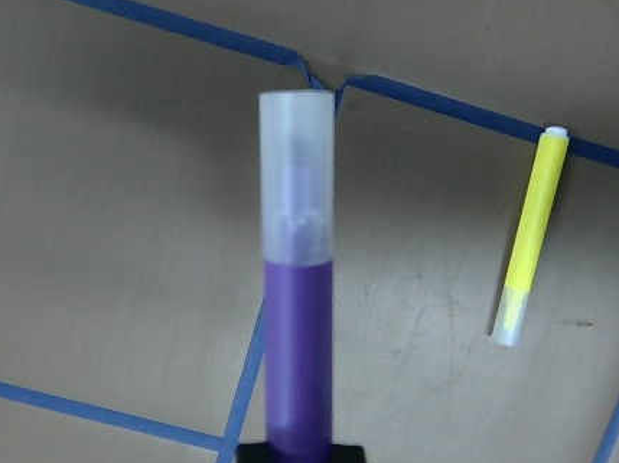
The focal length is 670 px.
Query: How far away from the viewer does the surface at [280, 384] sit?
Result: approx. 0.148 m
Query: Give the depth of the surface at [469, 411] relative to the camera.
Result: approx. 0.434 m
Query: Distance of the surface at [603, 181] from the lens?
Result: approx. 0.417 m
Query: distance from camera to the surface at [61, 241]?
Result: approx. 0.385 m
